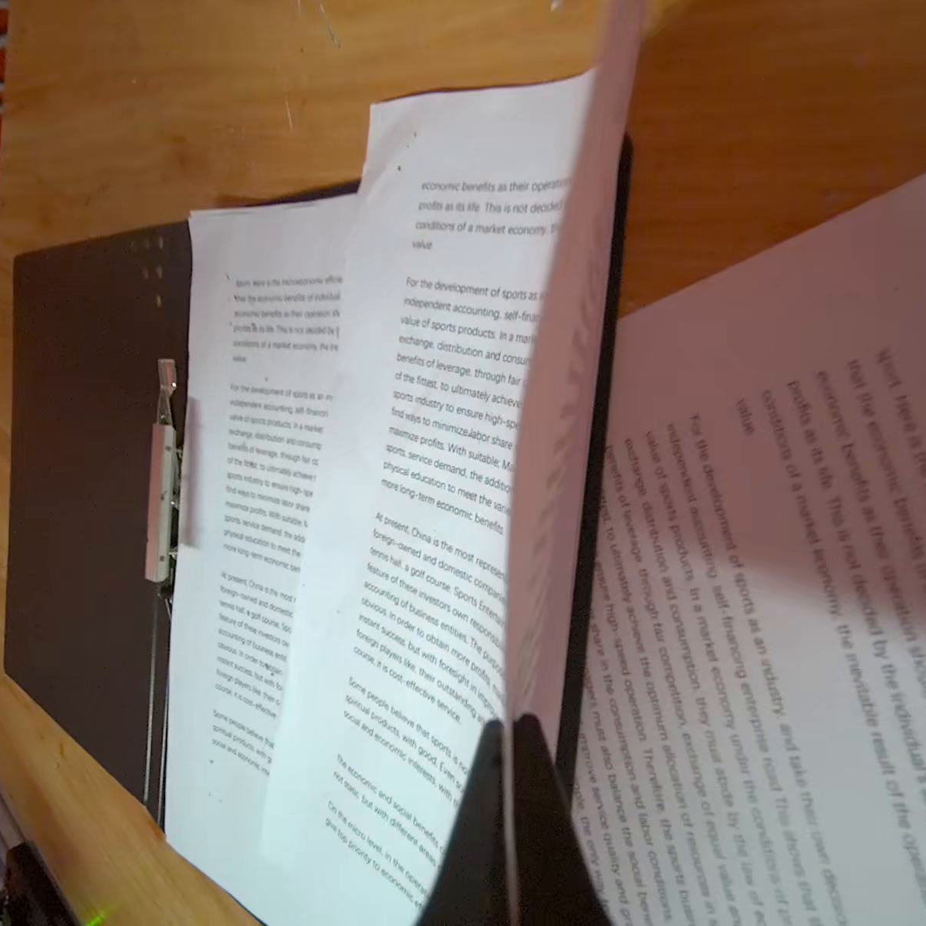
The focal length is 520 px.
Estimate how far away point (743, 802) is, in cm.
13.8
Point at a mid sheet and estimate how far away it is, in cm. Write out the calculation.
Location: (269, 252)
Opposite edges: (207, 873), (273, 206)
Size in pixels = sqrt((273 - 207)**2 + (873 - 206)**2) = 670 px
Actual size ~ 31.4 cm
Depth = focal length * actual size / size in pixels = 520 * 31.4 / 670 = 24.4 cm
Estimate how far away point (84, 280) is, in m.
0.341
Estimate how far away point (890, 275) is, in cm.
12.1
